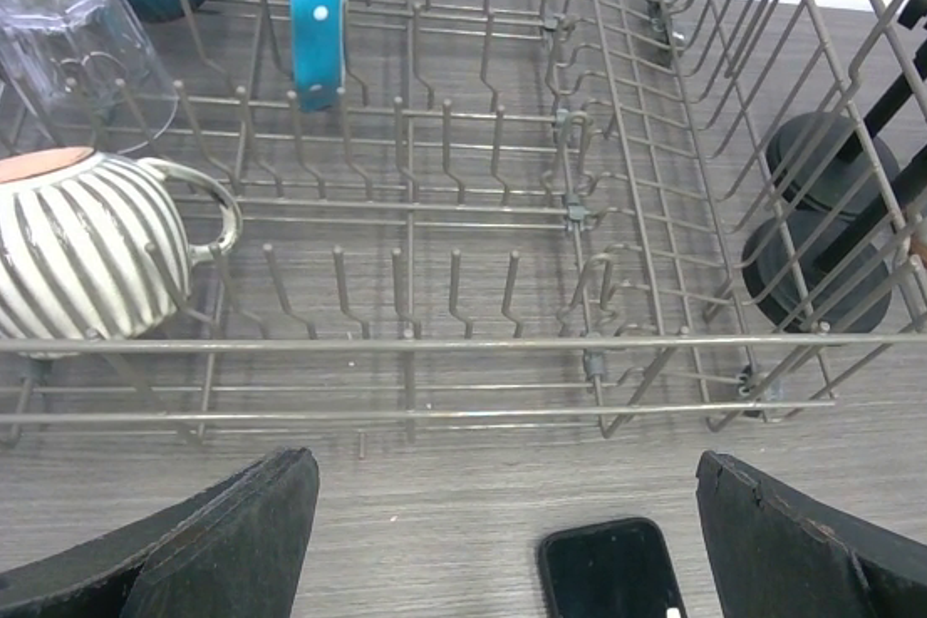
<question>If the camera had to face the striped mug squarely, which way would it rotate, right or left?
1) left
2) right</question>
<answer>1) left</answer>
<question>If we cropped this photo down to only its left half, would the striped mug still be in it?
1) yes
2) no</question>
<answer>1) yes</answer>
